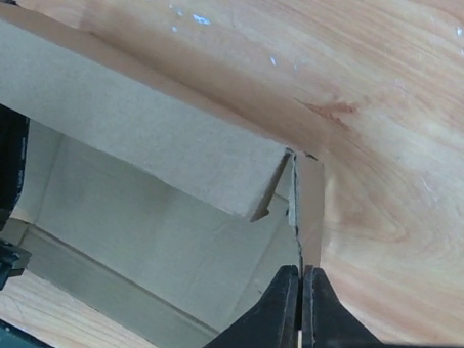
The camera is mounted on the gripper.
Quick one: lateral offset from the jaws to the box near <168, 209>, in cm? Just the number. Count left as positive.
+6.3

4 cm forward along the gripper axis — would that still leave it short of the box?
yes

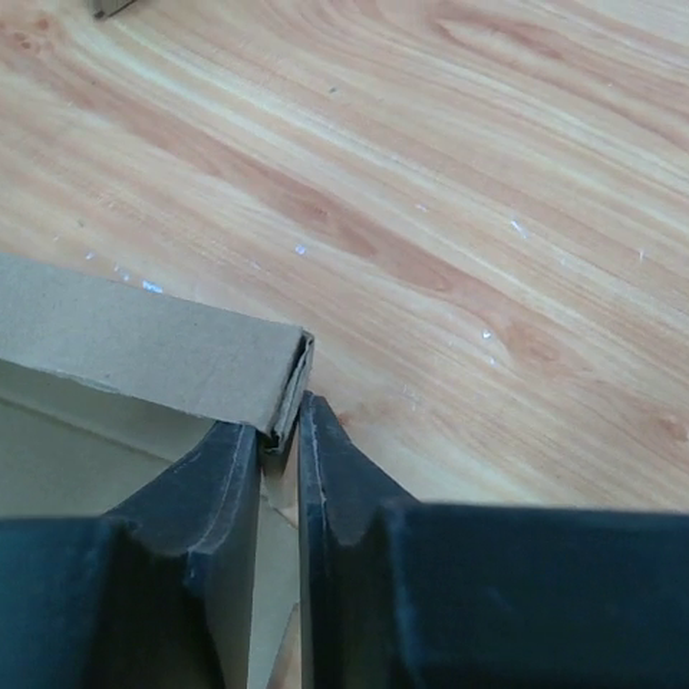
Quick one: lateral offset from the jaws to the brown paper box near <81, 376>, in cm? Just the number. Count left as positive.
+3.4

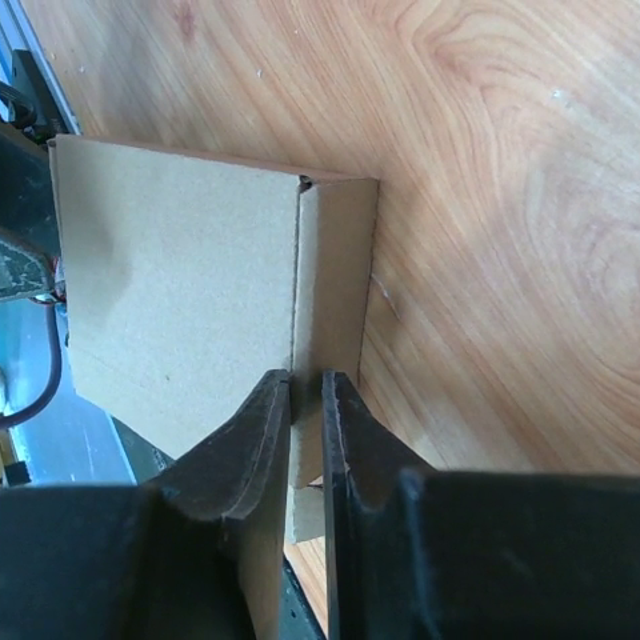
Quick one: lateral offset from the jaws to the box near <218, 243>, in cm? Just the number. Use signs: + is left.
+1.7

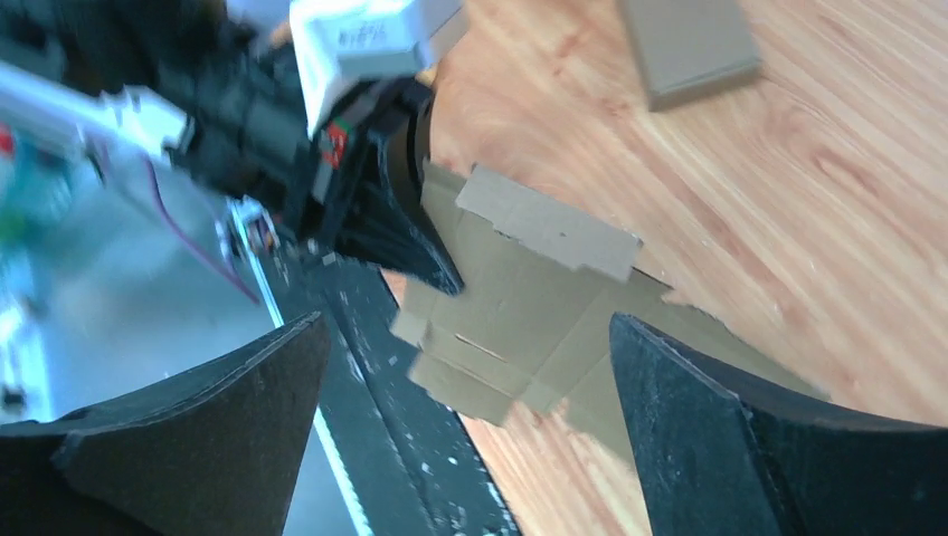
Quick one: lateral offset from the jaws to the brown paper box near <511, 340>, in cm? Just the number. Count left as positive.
-3.2

